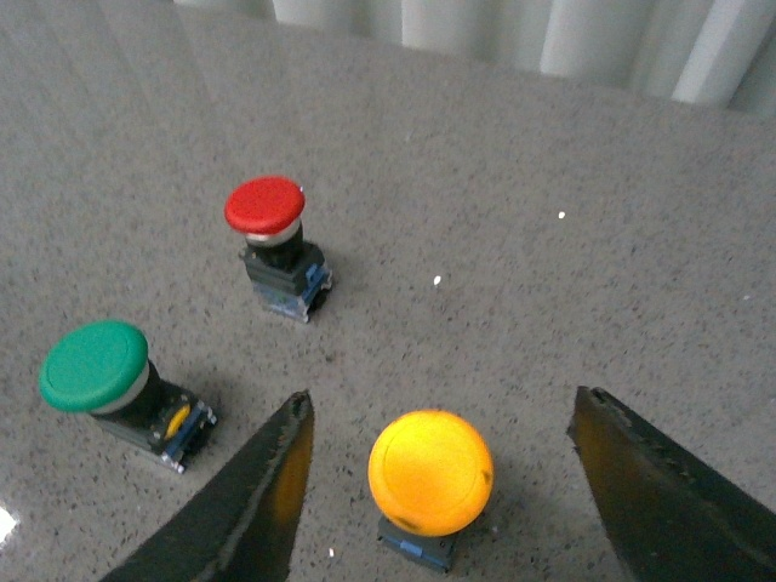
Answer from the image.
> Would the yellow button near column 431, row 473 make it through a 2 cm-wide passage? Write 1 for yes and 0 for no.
0
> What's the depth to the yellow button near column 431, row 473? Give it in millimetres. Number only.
146
